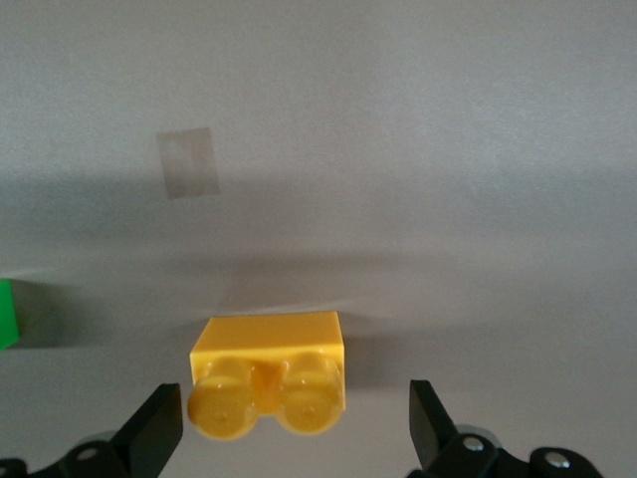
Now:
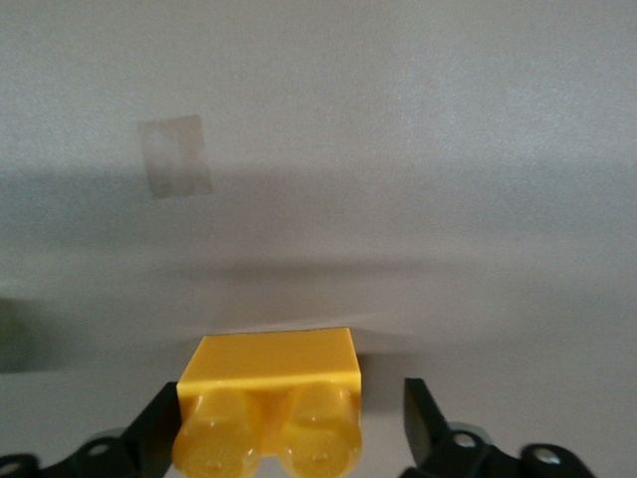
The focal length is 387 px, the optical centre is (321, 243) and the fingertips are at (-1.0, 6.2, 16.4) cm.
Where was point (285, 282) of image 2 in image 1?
[281, 271]
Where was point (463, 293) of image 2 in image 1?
[436, 282]
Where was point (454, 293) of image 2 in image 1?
[429, 282]
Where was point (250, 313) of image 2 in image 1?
[251, 297]
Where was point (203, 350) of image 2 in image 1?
[211, 327]
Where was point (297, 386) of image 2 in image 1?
[291, 356]
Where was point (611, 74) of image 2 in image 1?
[562, 94]
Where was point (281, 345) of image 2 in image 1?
[277, 324]
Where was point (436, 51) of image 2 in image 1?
[410, 74]
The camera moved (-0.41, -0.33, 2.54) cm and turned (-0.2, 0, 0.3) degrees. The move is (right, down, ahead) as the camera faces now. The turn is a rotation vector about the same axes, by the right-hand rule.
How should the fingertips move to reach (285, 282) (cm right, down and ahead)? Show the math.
In image 1: (281, 271)
Lens distortion: small
Without the rotation = (281, 271) rotated by (0.2, 0, -0.3) degrees = (281, 270)
Shift in y = 270 - 282 = -12 px
Pixels from centre = 270 - 243 = 27 px
Depth = (focal length * move down - pixels from centre * move ahead) / shift = (387 * (-0.33) - 27 * 2.54) / (-12) = (-127.71 - 68.58) / (-12) = -196.29 / (-12) = 16.4 cm
Right of the camera = (x - centre x) * depth / focal length = (285 - 321) * 16.4 / 387 = -1.5 cm
Down from the camera = (y - centre y) * depth / focal length = (282 - 243) * 16.4 / 387 = 1.7 cm
Offset = (right, down, depth) - fingertips = (-1.5, 1.7, 16.4) - (-1.0, 6.2, 16.4) = (-0.5, -4.5, 0.0) cm
Is that point where the fingertips would close? no
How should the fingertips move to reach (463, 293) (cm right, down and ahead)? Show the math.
In image 1: (436, 282)
Lens distortion: small
Without the rotation = (436, 282) rotated by (0.2, 0, -0.3) degrees = (436, 280)
Shift in x = 436 - 463 = -27 px
Pixels from centre = 436 - 321 = 115 px
Depth = (focal length * move right - pixels from centre * move ahead) / shift = (387 * (-0.41) - 115 * 2.54) / (-27) = (-158.67 - 292.1) / (-27) = -450.77 / (-27) = 16.7 cm
Right of the camera = (x - centre x) * depth / focal length = (463 - 321) * 16.7 / 387 = 6.1 cm
Down from the camera = (y - centre y) * depth / focal length = (293 - 243) * 16.7 / 387 = 2.2 cm
Offset = (right, down, depth) - fingertips = (6.1, 2.2, 16.7) - (-1.0, 6.2, 16.4) = (7.1, -4.0, 0.3) cm
Is that point where the fingertips would close? no
